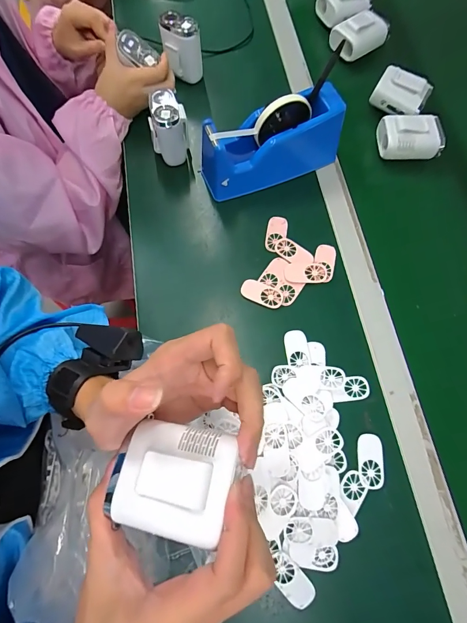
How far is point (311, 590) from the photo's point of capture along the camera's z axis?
0.353 m

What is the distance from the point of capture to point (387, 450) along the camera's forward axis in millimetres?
401

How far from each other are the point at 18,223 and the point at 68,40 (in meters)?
0.310

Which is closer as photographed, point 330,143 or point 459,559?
point 459,559

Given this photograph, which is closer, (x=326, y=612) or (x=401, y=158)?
(x=326, y=612)

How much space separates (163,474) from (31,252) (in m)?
0.561

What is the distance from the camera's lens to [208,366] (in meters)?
0.236

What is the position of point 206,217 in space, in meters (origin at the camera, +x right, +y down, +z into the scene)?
(-0.040, -0.141, 0.505)

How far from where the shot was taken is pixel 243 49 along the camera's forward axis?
63.8 centimetres

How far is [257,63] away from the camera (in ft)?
2.128

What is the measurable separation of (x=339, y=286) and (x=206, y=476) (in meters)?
0.341

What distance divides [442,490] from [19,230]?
2.160ft

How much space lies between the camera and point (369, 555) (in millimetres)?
370

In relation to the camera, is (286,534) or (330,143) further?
(330,143)

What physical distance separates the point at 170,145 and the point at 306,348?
37.4cm

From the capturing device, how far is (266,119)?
444 mm

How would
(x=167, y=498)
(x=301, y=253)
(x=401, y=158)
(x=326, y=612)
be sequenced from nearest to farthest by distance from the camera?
1. (x=167, y=498)
2. (x=326, y=612)
3. (x=301, y=253)
4. (x=401, y=158)

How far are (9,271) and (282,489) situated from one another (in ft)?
1.242

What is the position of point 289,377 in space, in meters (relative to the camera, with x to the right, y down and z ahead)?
(0.069, 0.082, 0.419)

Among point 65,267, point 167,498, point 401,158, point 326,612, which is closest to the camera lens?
point 167,498

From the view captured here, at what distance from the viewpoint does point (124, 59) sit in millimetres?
494

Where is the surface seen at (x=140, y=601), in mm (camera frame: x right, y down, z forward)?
(-53, 165, 191)

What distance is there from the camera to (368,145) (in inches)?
23.28
